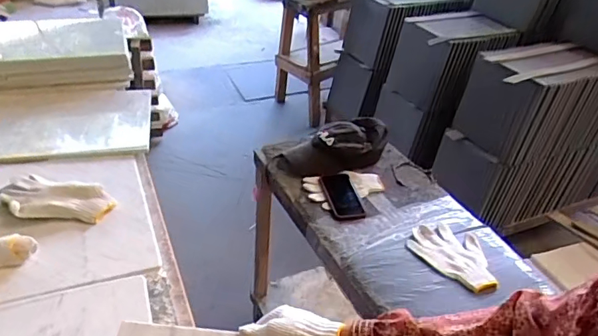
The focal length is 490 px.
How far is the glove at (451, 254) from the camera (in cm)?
97.4
